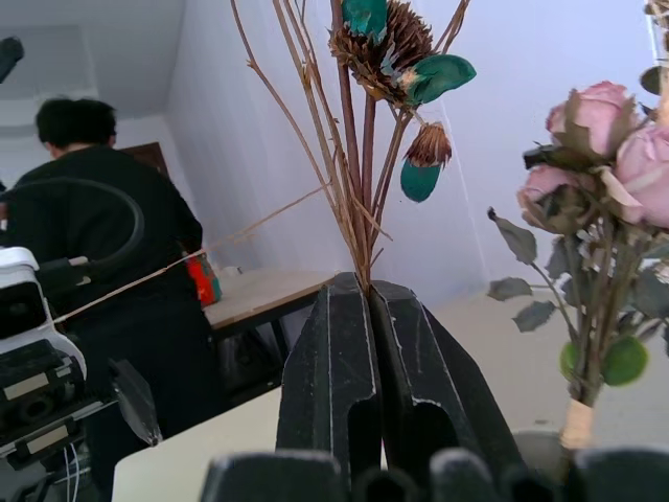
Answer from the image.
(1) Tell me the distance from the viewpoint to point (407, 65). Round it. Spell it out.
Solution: Ten centimetres.
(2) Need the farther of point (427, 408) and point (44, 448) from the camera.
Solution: Point (44, 448).
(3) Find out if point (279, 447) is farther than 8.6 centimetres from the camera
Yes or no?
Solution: No.
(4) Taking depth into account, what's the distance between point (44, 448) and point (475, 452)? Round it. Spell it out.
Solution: Twenty-three centimetres.
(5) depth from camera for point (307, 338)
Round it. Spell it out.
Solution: Seven centimetres.
